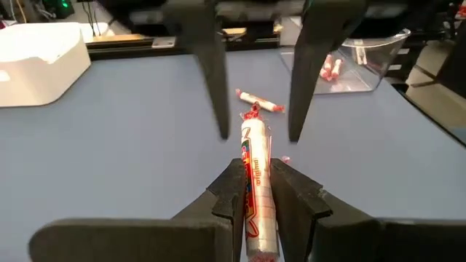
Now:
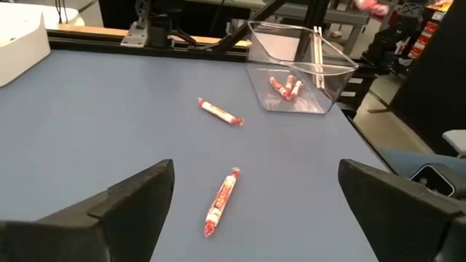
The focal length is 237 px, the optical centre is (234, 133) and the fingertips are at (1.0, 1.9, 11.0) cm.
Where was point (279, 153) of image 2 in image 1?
[329, 137]
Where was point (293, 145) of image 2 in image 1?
[343, 128]
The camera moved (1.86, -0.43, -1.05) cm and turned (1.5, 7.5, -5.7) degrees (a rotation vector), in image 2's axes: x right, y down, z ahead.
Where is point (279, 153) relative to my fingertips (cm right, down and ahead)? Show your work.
Match in image 1: (329, 137)
Lens distortion: small
With the camera's turn undone = (329, 137) rotated by (-1.5, -7.5, 5.7) degrees = (294, 150)
Disparity in x = 294 - 279 = 15 px
Pixels from centre = 294 - 234 = 60 px
Depth = (focal length * move right - pixels from centre * move ahead) / disparity = (237 * 1.86 - 60 * (-1.05)) / 15 = (440.82 - (-63)) / 15 = 503.82 / 15 = 33.6 cm
Right of the camera = (x - centre x) * depth / focal length = (279 - 234) * 33.6 / 237 = 6.4 cm
Down from the camera = (y - centre y) * depth / focal length = (153 - 133) * 33.6 / 237 = 2.8 cm
From the fingertips = (right, down, depth) - fingertips = (6.4, 2.8, 33.6) - (1.0, 1.9, 11.0) = (5.4, 0.9, 22.6) cm
Between the fingers? no
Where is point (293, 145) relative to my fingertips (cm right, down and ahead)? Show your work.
Match in image 1: (343, 128)
Lens distortion: small
With the camera's turn undone = (343, 128) rotated by (-1.5, -7.5, 5.7) degrees = (307, 143)
Disparity in x = 307 - 293 = 14 px
Pixels from centre = 307 - 234 = 73 px
Depth = (focal length * move right - pixels from centre * move ahead) / disparity = (237 * 1.86 - 73 * (-1.05)) / 14 = (440.82 - (-76.65)) / 14 = 517.47 / 14 = 37.0 cm
Right of the camera = (x - centre x) * depth / focal length = (293 - 234) * 37.0 / 237 = 9.2 cm
Down from the camera = (y - centre y) * depth / focal length = (145 - 133) * 37.0 / 237 = 1.9 cm
From the fingertips = (right, down, depth) - fingertips = (9.2, 1.9, 37.0) - (1.0, 1.9, 11.0) = (8.2, 0.0, 26.0) cm
Between the fingers? no
